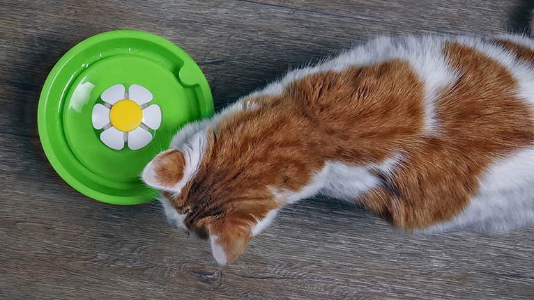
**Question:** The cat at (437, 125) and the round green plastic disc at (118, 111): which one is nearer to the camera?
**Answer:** The cat, I think.

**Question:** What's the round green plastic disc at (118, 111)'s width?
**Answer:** The round green plastic disc at (118, 111): about 8.6 in.

